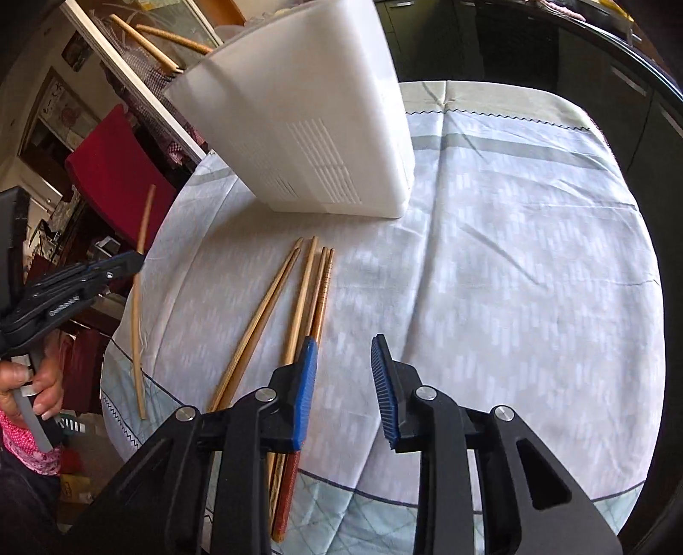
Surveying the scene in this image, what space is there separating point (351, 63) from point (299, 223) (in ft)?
0.494

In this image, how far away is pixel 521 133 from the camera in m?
0.181

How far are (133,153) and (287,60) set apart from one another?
3.792ft

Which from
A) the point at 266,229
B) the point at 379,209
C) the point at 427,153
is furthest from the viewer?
the point at 266,229

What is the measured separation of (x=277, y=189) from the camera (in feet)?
0.652

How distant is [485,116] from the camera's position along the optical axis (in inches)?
8.05

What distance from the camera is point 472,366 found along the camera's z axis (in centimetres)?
13.1

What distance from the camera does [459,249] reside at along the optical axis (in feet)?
0.530

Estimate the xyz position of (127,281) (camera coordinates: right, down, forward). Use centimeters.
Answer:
(-98.0, 0.0, 93.0)

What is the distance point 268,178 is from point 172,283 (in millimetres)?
177

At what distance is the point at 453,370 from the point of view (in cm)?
13.4

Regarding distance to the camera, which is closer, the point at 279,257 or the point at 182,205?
the point at 279,257

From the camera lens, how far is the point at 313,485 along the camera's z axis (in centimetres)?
13.0

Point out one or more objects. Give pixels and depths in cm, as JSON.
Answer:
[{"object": "holder", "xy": [307, 119], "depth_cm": 11.9}]

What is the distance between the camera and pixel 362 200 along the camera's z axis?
0.179m

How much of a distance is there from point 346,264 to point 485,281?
96mm

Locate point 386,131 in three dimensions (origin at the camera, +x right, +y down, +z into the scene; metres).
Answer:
(0.025, -0.078, 0.120)
